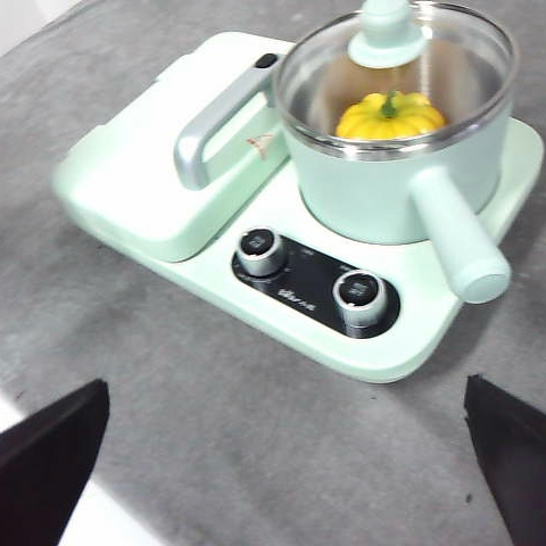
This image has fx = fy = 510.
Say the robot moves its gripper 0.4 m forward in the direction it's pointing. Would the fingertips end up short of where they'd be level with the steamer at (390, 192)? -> no
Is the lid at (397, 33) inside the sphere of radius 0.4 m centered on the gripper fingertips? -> yes
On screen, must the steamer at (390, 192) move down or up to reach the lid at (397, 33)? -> up
